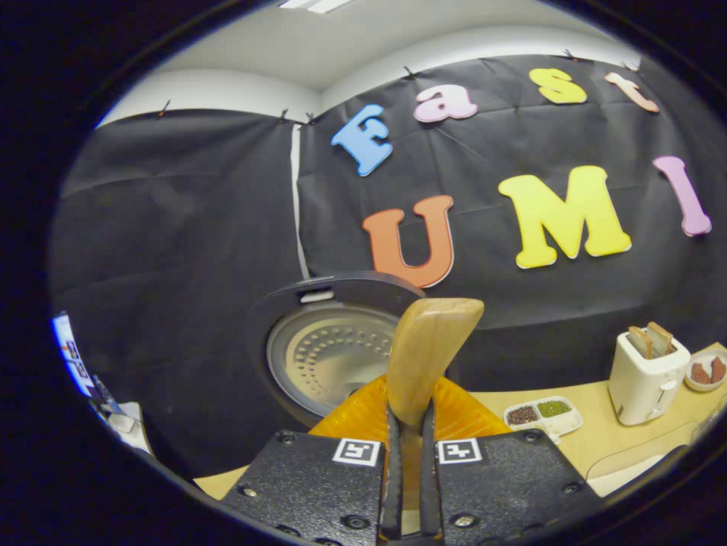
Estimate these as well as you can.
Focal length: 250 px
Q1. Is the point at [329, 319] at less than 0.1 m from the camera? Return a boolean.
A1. False

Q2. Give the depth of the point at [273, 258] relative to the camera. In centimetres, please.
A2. 82.4 cm.

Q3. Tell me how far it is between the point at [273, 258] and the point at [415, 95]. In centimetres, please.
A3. 88.5 cm.

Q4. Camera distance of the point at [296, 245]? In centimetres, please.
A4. 88.7 cm.

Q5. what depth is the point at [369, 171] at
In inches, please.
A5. 31.2 in.

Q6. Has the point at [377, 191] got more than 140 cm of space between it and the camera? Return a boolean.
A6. False

